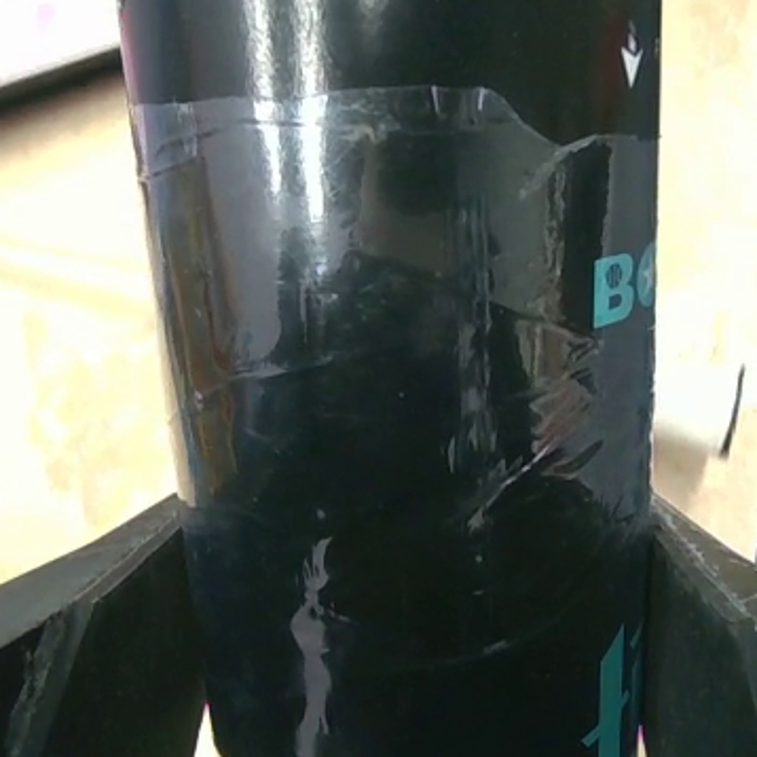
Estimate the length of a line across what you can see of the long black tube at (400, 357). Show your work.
Real size ~ 5.8 cm
Endpoints: (168, 357), (654, 357)
Apparent size = 654 - 168 = 486 px
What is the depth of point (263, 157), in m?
0.08
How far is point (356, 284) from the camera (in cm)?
8.2
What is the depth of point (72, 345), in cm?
37.8
